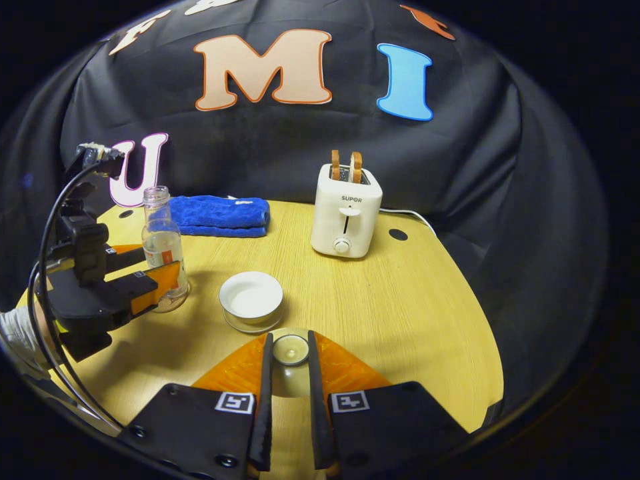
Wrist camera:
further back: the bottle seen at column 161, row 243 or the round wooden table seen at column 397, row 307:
The round wooden table.
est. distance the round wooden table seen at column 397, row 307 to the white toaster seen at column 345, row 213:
20.9 centimeters.
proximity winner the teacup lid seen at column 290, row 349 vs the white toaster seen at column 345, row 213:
The teacup lid.
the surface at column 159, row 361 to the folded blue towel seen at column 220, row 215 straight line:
42.8 centimeters.
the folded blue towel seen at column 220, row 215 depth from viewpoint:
51.4 centimeters.
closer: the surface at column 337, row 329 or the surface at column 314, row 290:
The surface at column 337, row 329.
